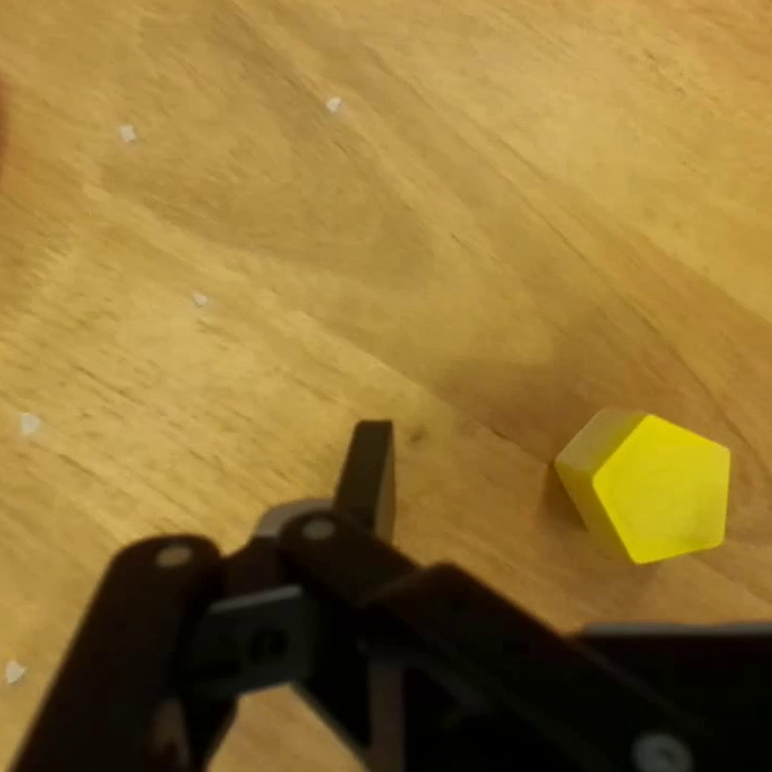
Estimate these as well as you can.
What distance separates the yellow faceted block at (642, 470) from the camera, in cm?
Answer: 20.9 cm
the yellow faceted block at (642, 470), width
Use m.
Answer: 0.036 m
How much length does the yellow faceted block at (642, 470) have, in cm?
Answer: 5.2 cm
